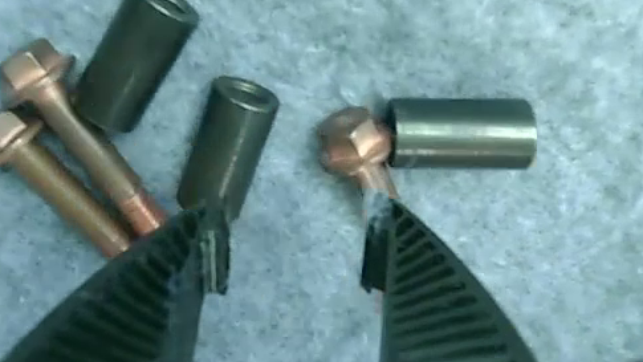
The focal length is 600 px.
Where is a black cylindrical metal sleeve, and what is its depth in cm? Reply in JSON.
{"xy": [153, 23], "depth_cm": 13.7}
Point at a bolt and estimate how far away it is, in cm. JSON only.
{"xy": [3, 139], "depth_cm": 14.7}
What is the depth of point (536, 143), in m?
0.15
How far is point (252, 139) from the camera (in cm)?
14.8
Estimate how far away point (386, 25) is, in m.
0.15
